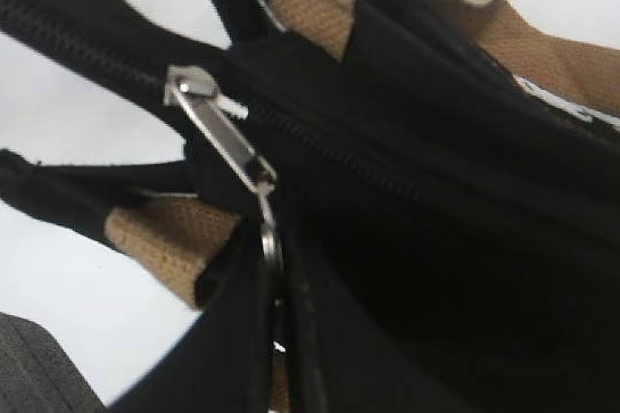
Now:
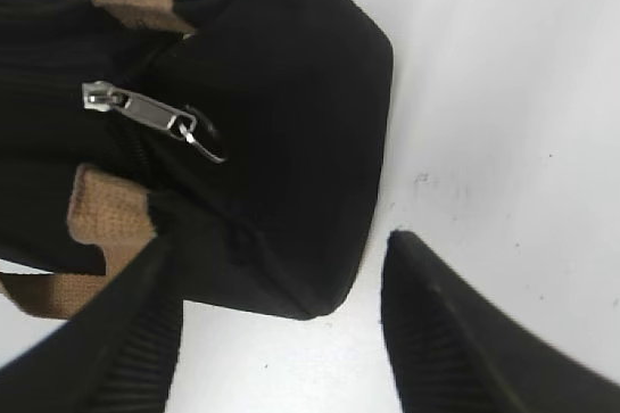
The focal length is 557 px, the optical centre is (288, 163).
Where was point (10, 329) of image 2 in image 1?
[130, 357]
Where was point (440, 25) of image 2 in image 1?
out of view
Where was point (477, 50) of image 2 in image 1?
out of view
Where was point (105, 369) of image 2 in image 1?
on the gripper
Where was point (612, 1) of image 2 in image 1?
out of view
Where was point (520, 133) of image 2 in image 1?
out of view
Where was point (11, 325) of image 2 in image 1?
[132, 353]
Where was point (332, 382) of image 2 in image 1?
out of view
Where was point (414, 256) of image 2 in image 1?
on the gripper
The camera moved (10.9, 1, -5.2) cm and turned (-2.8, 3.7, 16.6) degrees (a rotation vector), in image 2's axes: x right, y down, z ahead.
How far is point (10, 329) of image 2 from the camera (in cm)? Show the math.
Match in image 1: (130, 357)
Lens distortion: small
With the camera's turn undone = (130, 357) rotated by (2.8, -3.7, -16.6) degrees = (153, 372)
Shift in x = 153 − 10 = 143 px
Pixels from centre = 153 − 288 = -135 px
Depth = (focal length × move right − pixels from centre × move ahead) / shift = (557 × 10.9 − (-135) × (-5.2)) / 143 = (6071.3 − 702) / 143 = 5369.3 / 143 = 37.5 cm
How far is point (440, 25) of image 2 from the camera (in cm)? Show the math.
Match in image 1: out of view, so can't triangulate
Depth by eye ≈ 31.4 cm
